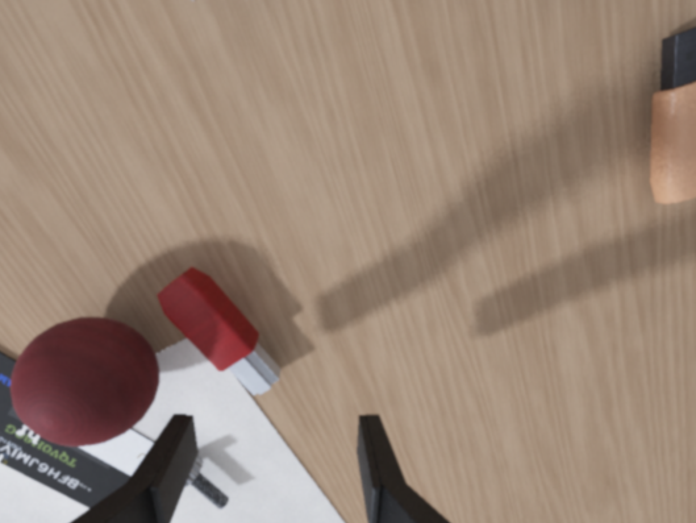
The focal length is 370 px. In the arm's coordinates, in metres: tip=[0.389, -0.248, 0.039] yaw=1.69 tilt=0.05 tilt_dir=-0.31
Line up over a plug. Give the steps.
Plug: at (219, 330)
Spot straight below the gripper: (286, 372)
Error right in the image ≈ -0.019 m
Error up in the image ≈ 0.024 m
Image right, in the arm's axes = (cos(yaw), sin(yaw)) = (cos(1.69), sin(1.69)) = (-0.119, 0.993)
Image up, in the arm's axes = (-sin(yaw), cos(yaw)) = (-0.993, -0.119)
Move = error right * image right + error up * image up = -0.019 * (-0.119, 0.993) + 0.024 * (-0.993, -0.119) = (-0.022, -0.022) m
Target = tip + move = (0.389, -0.248) + (-0.022, -0.022) = (0.367, -0.270) m
Length of the move = sqrt((-0.022)^2 + (-0.022)^2) = 0.031 m
Lined up before the move (within 0.02 m)? 0.031 >= 0.02, so no
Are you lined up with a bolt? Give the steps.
Bolt: at (205, 486)
Spot straight below the gripper: (286, 372)
Error right in the image ≈ -0.033 m
Error up in the image ≈ -0.049 m
Image right, in the arm's axes = (cos(yaw), sin(yaw)) = (cos(1.69), sin(1.69)) = (-0.119, 0.993)
Image up, in the arm's axes = (-sin(yaw), cos(yaw)) = (-0.993, -0.119)
Move = error right * image right + error up * image up = -0.033 * (-0.119, 0.993) + (-0.049) * (-0.993, -0.119) = (0.053, -0.027) m
Target = tip + move = (0.389, -0.248) + (0.053, -0.027) = (0.442, -0.275) m
Length of the move = sqrt(0.053^2 + (-0.027)^2) = 0.059 m
Lined up (within 0.02 m)? 0.059 >= 0.02, so no
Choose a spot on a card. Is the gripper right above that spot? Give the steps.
Card: at (12, 445)
Spot straight below the gripper: (286, 372)
Error right in the image ≈ -0.115 m
Error up in the image ≈ -0.037 m
Image right, in the arm's axes = (cos(yaw), sin(yaw)) = (cos(1.69), sin(1.69)) = (-0.119, 0.993)
Image up, in the arm's axes = (-sin(yaw), cos(yaw)) = (-0.993, -0.119)
Move = error right * image right + error up * image up = -0.115 * (-0.119, 0.993) + (-0.037) * (-0.993, -0.119) = (0.050, -0.110) m
Target = tip + move = (0.389, -0.248) + (0.050, -0.110) = (0.439, -0.358) m
Length of the move = sqrt(0.050^2 + (-0.110)^2) = 0.121 m
Lined up (within 0.02 m)? 0.121 >= 0.02, so no
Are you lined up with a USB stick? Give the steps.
USB stick: at (691, 112)
Spot straight below the gripper: (286, 372)
Error right in the image ≈ 0.107 m
Error up in the image ≈ 0.085 m
Image right, in the arm's axes = (cos(yaw), sin(yaw)) = (cos(1.69), sin(1.69)) = (-0.119, 0.993)
Image up, in the arm's axes = (-sin(yaw), cos(yaw)) = (-0.993, -0.119)
Move = error right * image right + error up * image up = 0.107 * (-0.119, 0.993) + 0.085 * (-0.993, -0.119) = (-0.097, 0.096) m
Target = tip + move = (0.389, -0.248) + (-0.097, 0.096) = (0.292, -0.152) m
Length of the move = sqrt((-0.097)^2 + 0.096^2) = 0.136 m
Lined up (within 0.02 m)? 0.136 >= 0.02, so no
